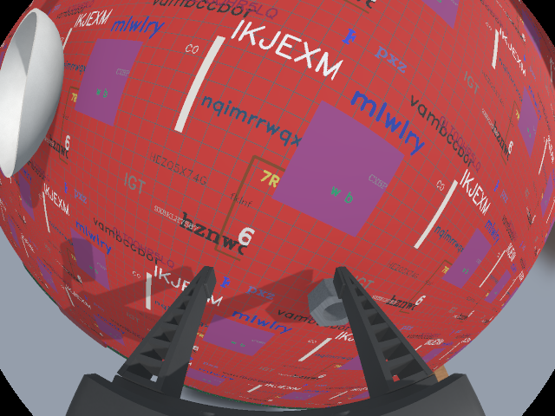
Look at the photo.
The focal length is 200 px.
Query: How much depth separates the nut seen at [323, 300] from point [245, 349]?
Result: 0.053 m
Query: How much distance separates the camera from point [458, 229]?
Result: 0.109 m
Query: Can you measure point [458, 229] to the nut seen at [323, 300]?
Result: 0.119 m
Query: From the camera, how far is point [247, 61]?
Result: 0.078 m
